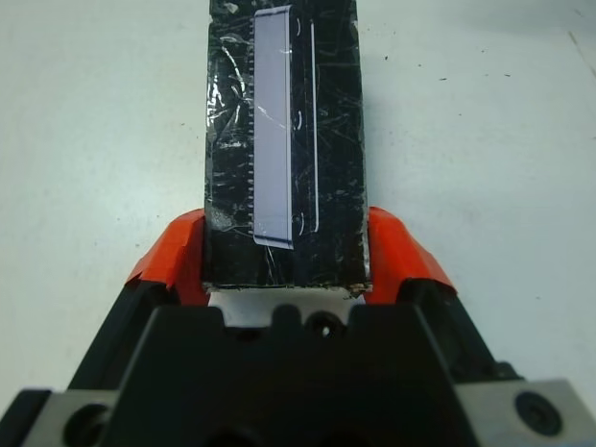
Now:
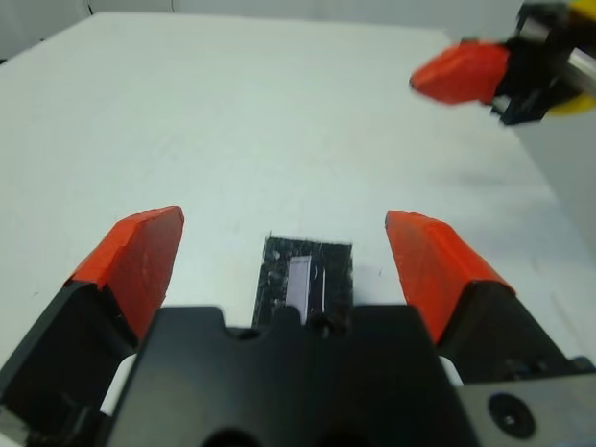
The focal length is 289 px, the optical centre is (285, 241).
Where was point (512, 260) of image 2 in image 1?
[569, 33]
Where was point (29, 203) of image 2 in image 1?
out of view
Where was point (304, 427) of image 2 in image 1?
on the gripper
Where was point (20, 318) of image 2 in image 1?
out of view
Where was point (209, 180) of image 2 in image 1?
out of view
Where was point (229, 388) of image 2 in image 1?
on the gripper
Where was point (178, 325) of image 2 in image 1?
on the gripper
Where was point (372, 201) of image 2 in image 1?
out of view
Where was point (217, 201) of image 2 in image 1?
out of view
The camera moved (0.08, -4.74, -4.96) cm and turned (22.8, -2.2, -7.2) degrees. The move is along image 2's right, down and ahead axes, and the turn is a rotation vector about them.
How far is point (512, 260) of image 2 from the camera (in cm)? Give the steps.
Match in image 1: (569, 33)
Lens distortion: too large to triangulate
Depth ~ 24.2 cm
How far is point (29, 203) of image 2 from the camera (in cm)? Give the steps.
Match in image 1: out of view, so can't triangulate
Depth ~ 22.3 cm
